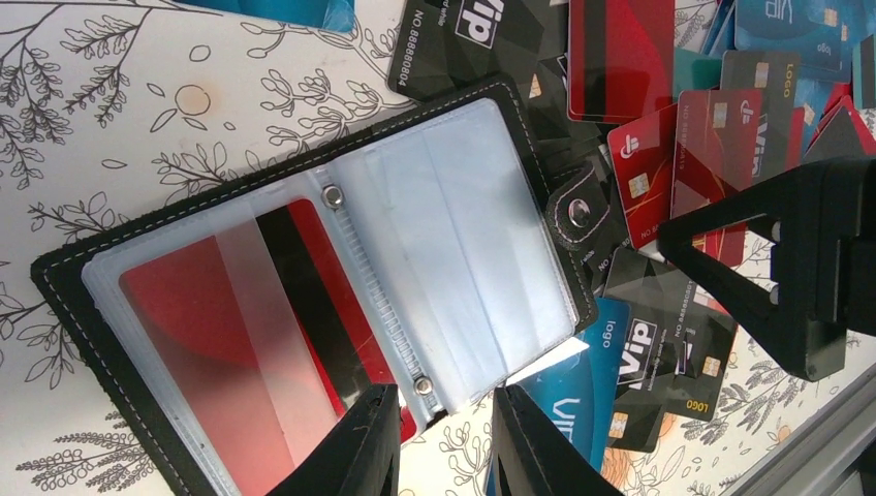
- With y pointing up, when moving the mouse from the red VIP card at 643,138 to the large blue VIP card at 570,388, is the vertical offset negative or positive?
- negative
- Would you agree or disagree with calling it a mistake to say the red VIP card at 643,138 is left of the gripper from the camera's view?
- agree
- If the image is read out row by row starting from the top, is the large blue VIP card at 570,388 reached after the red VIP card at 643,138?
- yes
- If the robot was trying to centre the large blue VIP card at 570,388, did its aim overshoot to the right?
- no
